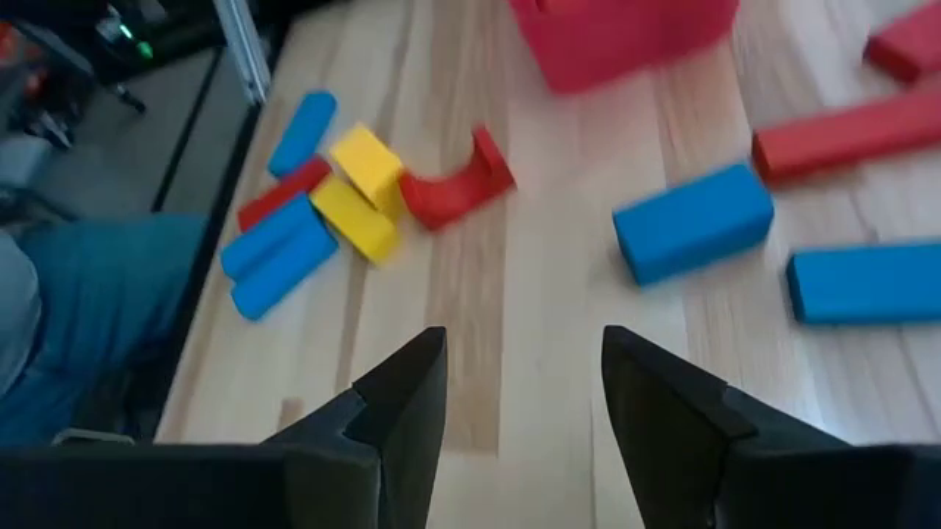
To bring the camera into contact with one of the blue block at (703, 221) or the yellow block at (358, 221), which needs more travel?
The yellow block.
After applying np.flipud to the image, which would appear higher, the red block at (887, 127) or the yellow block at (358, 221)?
The yellow block.
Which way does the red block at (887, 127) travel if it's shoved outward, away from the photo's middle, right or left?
Right.
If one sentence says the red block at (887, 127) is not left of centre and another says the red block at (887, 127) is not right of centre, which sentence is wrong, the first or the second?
The second.
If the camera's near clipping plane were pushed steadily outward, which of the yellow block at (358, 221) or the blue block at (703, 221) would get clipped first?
The blue block.
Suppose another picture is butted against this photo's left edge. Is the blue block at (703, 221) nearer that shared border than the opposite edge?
No.
